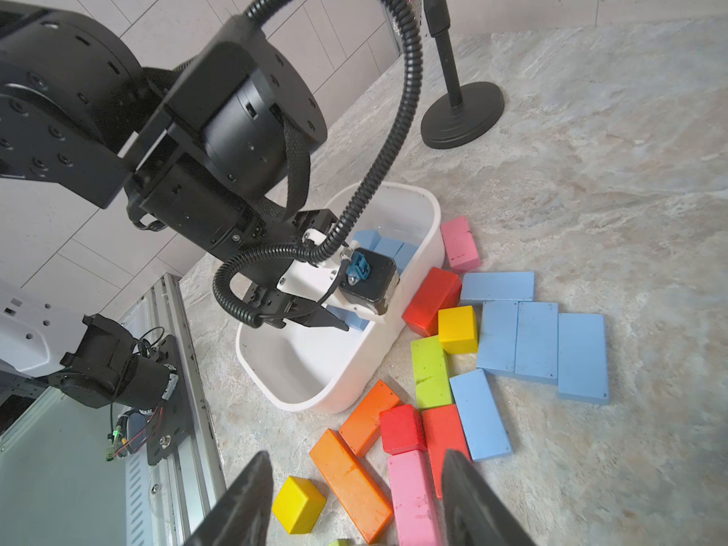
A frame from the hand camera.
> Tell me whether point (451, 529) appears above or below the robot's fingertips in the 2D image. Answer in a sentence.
In the 2D image, point (451, 529) is below the robot's fingertips.
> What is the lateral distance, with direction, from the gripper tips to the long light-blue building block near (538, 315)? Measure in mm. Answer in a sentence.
The left/right gap between the gripper fingers and the long light-blue building block near (538, 315) measures 151 millimeters to the right.
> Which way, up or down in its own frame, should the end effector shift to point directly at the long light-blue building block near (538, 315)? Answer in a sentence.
To aim directly at the long light-blue building block near (538, 315), the end effector must shift, in its own frame, down.
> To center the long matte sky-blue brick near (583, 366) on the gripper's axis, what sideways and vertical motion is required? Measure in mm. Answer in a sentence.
To line the gripper up with the long matte sky-blue brick near (583, 366) in its own frame, it should move 165 millimeters to the right and 60 millimeters down.
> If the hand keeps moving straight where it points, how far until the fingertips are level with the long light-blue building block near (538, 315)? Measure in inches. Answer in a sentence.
The forward offset of the long light-blue building block near (538, 315) from the gripper's fingertips along the gripper's pointing direction is 6 inches.
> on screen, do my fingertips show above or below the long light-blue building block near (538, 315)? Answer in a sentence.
In the picture, the fingertips are below the long light-blue building block near (538, 315).
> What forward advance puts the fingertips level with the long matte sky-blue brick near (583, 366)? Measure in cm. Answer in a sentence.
The fingertips would draw even with the long matte sky-blue brick near (583, 366) after a forward move of 12 centimeters.
